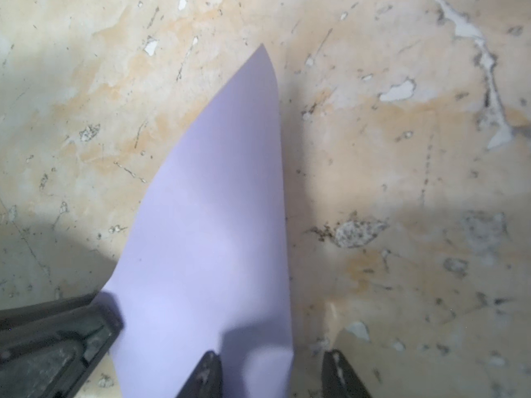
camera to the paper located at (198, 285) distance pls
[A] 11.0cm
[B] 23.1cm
[A]

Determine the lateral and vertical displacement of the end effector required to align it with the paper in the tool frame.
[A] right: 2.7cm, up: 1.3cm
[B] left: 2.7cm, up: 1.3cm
[B]

